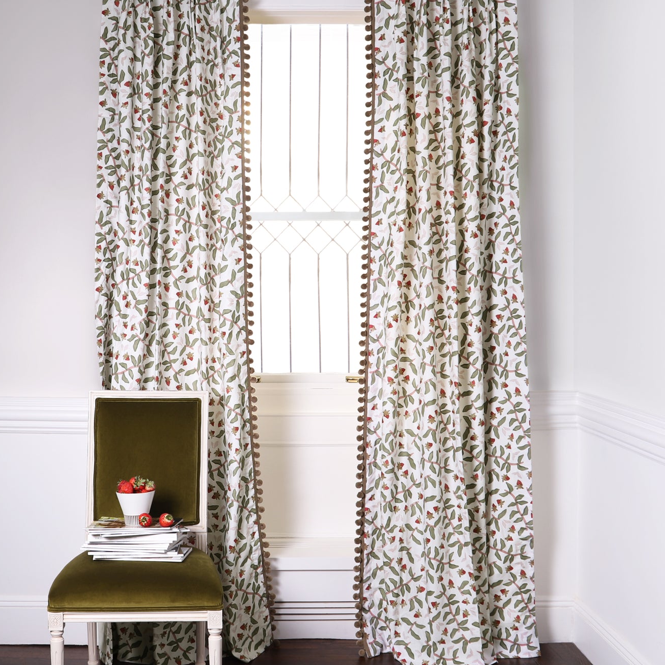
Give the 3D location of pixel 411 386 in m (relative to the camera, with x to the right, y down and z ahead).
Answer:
(0.29, 0.20, 2.44)

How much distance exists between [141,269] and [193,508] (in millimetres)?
869

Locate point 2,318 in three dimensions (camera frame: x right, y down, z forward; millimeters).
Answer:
(-1282, -53, 2545)

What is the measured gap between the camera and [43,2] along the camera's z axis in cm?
249

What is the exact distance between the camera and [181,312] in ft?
8.01

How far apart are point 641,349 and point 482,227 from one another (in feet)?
2.33

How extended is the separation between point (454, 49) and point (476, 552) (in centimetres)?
188

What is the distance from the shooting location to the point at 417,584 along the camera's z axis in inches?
95.6

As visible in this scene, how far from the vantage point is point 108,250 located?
2.43 metres

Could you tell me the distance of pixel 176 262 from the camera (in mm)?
2439

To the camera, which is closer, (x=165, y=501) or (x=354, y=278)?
(x=165, y=501)

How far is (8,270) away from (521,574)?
7.43ft

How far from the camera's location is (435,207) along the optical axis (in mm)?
2458

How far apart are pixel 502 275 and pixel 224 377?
1.09 metres

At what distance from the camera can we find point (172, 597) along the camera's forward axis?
1.97 m

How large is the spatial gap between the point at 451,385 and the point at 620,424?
0.57 metres

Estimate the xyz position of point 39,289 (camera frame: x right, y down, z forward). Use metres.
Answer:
(-1.14, -0.17, 2.54)

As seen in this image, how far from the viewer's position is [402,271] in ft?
7.98

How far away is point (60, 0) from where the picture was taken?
2493 mm
